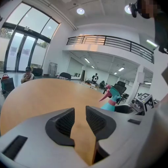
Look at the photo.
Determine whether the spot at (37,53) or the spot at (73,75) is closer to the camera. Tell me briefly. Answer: Should be the spot at (37,53).
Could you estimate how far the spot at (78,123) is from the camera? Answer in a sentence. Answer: I'd estimate 0.2 metres.
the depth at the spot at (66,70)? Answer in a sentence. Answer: I'd say 4.9 metres.
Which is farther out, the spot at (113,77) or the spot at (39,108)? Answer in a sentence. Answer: The farther one is the spot at (113,77).
